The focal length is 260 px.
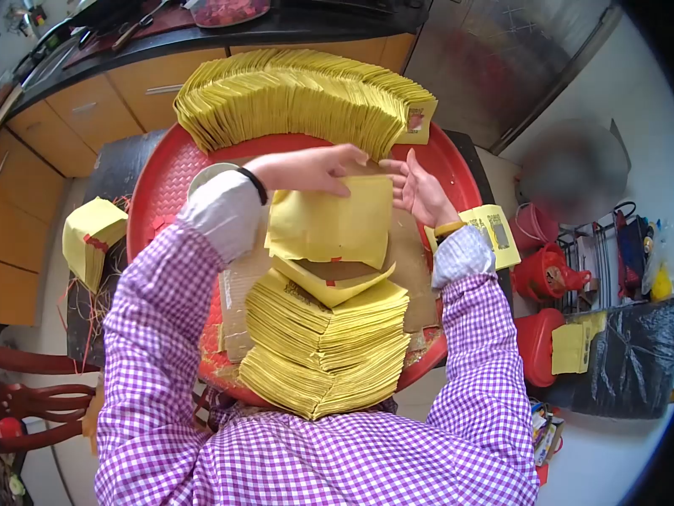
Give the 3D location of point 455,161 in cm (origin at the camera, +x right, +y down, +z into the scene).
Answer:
(29.6, -22.1, 56.4)

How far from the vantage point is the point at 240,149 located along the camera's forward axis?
0.516 meters

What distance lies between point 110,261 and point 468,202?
0.820m

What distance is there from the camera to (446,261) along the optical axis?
0.378 m

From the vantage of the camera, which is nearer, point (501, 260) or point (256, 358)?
point (256, 358)

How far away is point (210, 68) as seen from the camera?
394mm

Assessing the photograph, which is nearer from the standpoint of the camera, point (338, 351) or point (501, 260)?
point (338, 351)

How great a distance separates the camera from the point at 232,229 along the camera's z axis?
0.271 m

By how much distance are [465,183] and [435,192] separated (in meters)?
0.258

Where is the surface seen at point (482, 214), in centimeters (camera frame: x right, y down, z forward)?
(31.5, -8.1, 49.1)

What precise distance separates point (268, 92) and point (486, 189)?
0.581 metres

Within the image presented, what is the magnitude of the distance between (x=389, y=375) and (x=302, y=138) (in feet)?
1.623

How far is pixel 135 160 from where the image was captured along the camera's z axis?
47.7cm

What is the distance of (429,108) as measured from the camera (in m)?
0.513

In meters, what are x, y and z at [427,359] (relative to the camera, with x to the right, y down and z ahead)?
(0.178, 0.203, 0.452)

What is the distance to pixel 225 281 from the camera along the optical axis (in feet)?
1.420

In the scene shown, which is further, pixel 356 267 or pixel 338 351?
pixel 356 267

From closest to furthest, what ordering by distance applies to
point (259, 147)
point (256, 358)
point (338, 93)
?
point (256, 358) → point (338, 93) → point (259, 147)

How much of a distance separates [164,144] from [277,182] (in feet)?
1.261

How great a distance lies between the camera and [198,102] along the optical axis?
1.247 feet

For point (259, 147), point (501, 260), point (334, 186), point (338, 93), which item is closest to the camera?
point (334, 186)

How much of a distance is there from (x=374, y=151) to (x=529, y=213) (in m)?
1.336

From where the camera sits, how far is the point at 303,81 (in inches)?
16.67
